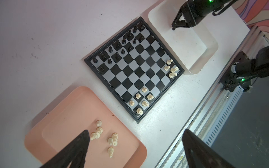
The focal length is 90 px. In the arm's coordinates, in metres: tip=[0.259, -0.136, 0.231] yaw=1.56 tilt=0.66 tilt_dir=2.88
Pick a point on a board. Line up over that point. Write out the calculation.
Board: pixel (135, 69)
Going straight down, the gripper lands at: (121, 111)
Offset right in the image ≈ 0.043 m
Offset up in the image ≈ 0.127 m
Image right, in the arm's axes = (cos(yaw), sin(yaw)) = (cos(1.56), sin(1.56)) = (0.011, 1.000)
Image up, in the arm's axes = (-sin(yaw), cos(yaw)) = (-1.000, 0.011)
Move = offset right × image right + offset up × image up = 0.043 × (0.011, 1.000) + 0.127 × (-1.000, 0.011) = (-0.127, 0.044) m
New position = tip + move = (0.259, -0.136) + (-0.127, 0.044) = (0.132, -0.092) m
Length of the move = √((-0.127)² + 0.044²) = 0.134 m
Lined up to begin with (within 0.02 m)? 0.134 ≥ 0.02, so no
